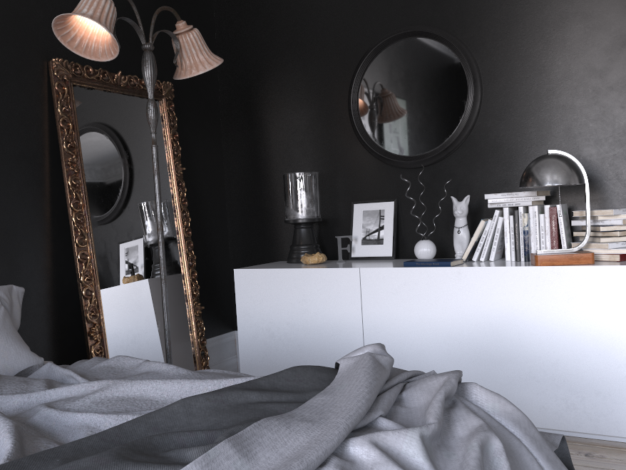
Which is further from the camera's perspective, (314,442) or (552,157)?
(552,157)

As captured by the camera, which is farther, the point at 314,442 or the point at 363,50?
the point at 363,50

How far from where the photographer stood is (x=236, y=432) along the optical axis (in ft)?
4.60

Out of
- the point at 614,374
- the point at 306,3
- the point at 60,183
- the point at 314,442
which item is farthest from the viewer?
the point at 306,3

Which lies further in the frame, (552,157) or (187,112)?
(187,112)

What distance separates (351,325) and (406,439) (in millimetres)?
2315

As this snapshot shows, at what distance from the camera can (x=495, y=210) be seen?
3957mm

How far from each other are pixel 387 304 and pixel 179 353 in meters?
1.49

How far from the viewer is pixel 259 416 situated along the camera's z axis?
1.61m

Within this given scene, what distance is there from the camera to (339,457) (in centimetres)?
141

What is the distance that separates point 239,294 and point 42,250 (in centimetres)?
124

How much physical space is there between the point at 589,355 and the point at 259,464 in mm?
2319

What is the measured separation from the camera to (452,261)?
3467 mm

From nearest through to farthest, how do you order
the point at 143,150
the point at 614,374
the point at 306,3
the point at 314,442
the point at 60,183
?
the point at 314,442
the point at 614,374
the point at 60,183
the point at 143,150
the point at 306,3

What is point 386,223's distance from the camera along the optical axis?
168 inches

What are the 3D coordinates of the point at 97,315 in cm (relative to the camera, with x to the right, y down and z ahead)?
(-125, 47, 367)

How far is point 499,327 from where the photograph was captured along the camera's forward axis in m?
3.33

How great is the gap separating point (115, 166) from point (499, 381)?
2.59m

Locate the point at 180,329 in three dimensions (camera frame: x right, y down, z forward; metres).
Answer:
(-0.89, 0.63, 4.25)

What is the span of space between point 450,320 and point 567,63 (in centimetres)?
166

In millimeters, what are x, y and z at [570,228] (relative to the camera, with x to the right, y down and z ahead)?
(1527, -38, 3739)

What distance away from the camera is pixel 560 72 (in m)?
3.72

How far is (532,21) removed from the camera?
378 centimetres
